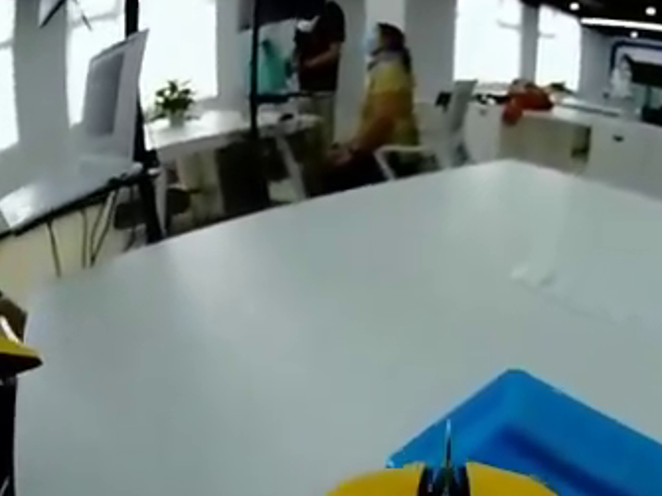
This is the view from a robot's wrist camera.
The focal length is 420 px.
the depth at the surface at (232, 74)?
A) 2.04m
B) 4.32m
B
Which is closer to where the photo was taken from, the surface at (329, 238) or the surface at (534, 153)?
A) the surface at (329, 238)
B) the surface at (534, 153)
A
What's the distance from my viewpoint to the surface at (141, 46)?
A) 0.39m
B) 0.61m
B
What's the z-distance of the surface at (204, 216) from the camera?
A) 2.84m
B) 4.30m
A
